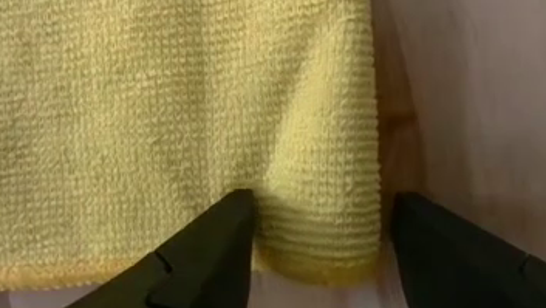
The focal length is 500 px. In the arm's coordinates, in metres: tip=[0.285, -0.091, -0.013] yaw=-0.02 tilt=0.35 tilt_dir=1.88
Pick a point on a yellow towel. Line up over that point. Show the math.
Yellow towel: at (82, 45)
Where the gripper would land: (332, 215)
Error right in the picture ~ -0.055 m
Error up in the picture ~ 0.037 m
Picture right, in the arm's axes = (cos(yaw), sin(yaw)) = (cos(-0.02), sin(-0.02)) = (1.000, -0.020)
Picture up, in the arm's axes = (-sin(yaw), cos(yaw)) = (0.020, 1.000)
Move = error right * picture right + error up * picture up = -0.055 * (1.000, -0.020) + 0.037 * (0.020, 1.000) = (-0.054, 0.038) m
Target = tip + move = (0.285, -0.091) + (-0.054, 0.038) = (0.231, -0.053) m
Length of the move = sqrt((-0.054)**2 + 0.038**2) = 0.066 m
Already lined up (within 0.02 m)? 0.066 >= 0.02, so no
